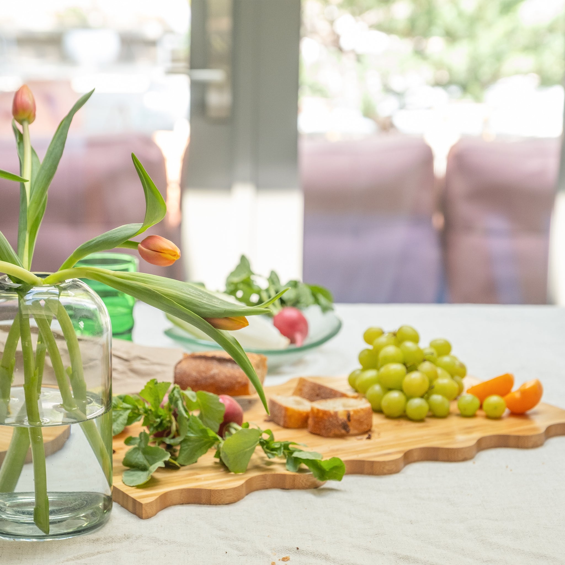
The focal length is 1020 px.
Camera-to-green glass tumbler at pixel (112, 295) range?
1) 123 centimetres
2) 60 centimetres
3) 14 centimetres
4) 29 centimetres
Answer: 1
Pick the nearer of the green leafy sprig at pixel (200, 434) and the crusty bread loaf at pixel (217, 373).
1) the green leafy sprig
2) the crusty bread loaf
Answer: 1
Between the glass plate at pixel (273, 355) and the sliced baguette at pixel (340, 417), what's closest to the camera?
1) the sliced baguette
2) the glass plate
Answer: 1
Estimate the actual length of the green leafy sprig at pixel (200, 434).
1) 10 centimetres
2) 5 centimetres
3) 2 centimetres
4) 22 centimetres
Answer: 4
